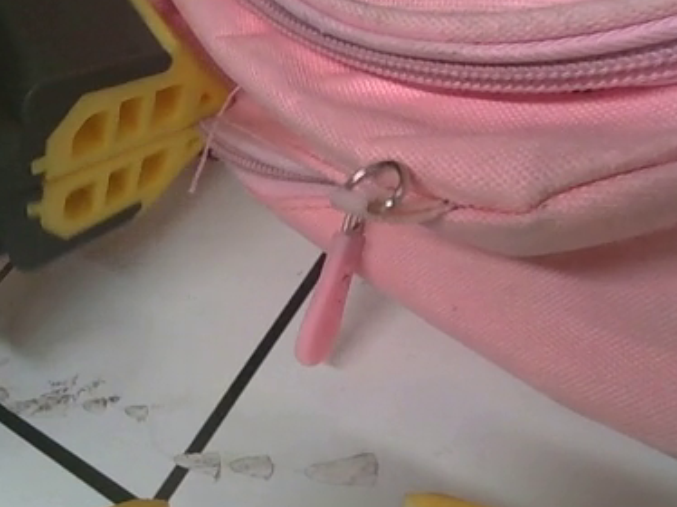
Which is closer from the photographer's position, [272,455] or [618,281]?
[618,281]

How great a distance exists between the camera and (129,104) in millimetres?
155

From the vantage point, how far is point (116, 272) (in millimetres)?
205

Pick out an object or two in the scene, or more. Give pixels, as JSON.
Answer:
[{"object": "small metal ring", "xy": [379, 183]}]

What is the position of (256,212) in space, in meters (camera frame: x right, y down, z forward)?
(-0.024, -0.012, 0.205)

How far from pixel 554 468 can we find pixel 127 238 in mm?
137

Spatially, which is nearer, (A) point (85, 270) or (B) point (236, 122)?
(B) point (236, 122)

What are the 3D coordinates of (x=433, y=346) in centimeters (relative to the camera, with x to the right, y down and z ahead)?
(2.1, 2.1, 16.3)

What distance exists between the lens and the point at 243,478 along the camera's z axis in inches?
6.08

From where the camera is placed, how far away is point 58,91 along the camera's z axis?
133 mm

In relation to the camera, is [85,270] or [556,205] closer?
[556,205]

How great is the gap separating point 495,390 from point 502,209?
5.4cm

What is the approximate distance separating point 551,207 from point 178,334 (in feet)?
0.358

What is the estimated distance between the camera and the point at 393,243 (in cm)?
15.0

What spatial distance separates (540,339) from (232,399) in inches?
2.83

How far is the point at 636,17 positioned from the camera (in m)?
0.099

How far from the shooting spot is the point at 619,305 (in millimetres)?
129

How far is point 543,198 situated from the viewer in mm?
109
